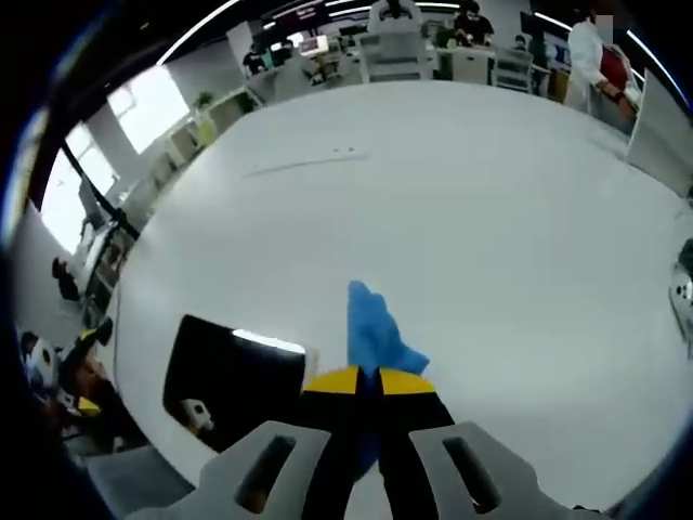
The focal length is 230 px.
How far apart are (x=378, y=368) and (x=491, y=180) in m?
0.33

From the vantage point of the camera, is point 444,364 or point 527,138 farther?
point 527,138

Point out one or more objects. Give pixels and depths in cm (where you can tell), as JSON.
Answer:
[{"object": "white desk", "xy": [509, 217], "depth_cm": 25.1}, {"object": "blue cleaning cloth", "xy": [371, 328], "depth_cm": 11.4}, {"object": "mirror", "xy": [233, 379]}]

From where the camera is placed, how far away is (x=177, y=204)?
507 millimetres

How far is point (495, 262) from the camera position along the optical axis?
0.22 metres

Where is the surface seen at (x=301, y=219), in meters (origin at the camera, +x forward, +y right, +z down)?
(0.321, -0.082, -0.067)

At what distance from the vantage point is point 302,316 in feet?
0.78

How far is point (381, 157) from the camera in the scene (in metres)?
0.37

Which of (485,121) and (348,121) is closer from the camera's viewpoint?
(485,121)

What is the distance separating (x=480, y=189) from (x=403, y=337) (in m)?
0.24

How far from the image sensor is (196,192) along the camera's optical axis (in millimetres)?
499

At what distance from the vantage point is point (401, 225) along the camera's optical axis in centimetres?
27.7

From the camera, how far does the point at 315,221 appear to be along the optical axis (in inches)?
12.29

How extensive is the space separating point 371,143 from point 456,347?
38.7 centimetres

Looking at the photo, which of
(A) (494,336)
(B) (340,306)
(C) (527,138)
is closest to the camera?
(A) (494,336)

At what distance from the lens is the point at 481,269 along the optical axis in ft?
0.73

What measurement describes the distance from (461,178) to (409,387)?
31.7 cm

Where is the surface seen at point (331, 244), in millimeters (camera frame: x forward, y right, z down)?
(283, -32, -26)
